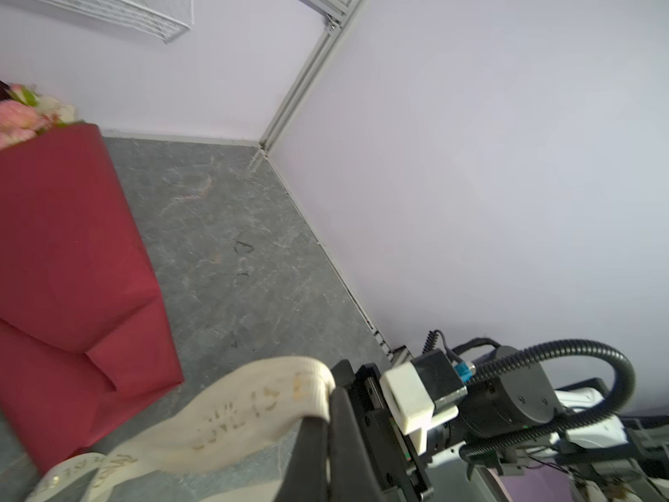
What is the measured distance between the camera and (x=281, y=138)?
2.916ft

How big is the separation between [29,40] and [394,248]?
0.776 metres

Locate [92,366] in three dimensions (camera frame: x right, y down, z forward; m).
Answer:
(-0.287, 0.128, 0.323)

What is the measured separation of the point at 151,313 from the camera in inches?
15.63

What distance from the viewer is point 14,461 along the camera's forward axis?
0.283 m

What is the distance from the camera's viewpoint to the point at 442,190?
67.9cm

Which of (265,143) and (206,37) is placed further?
(265,143)

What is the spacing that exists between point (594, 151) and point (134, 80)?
2.839 feet

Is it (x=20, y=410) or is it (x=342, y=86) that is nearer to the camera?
(x=20, y=410)

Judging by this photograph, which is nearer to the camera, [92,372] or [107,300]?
[92,372]

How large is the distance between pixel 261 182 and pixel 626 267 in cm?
80.5

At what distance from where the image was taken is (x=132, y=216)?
45.9 centimetres

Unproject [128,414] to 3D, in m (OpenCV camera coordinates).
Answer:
(-0.260, 0.192, 0.346)

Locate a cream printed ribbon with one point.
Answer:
(246,413)

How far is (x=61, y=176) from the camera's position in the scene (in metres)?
0.392

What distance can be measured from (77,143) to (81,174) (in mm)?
53

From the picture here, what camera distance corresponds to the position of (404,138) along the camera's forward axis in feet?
2.281

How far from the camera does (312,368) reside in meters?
0.090
